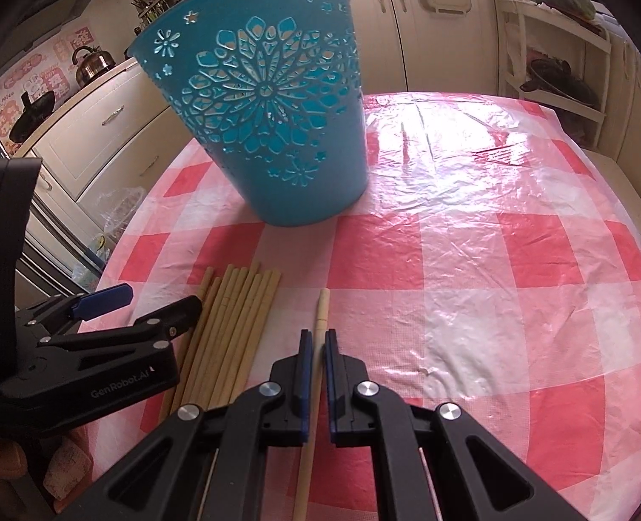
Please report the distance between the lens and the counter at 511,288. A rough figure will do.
5 in
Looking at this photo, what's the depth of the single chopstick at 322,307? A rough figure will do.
6 in
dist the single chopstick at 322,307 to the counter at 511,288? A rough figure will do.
4 in
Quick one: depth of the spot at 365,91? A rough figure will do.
35 in
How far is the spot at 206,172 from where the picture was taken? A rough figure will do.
11 in
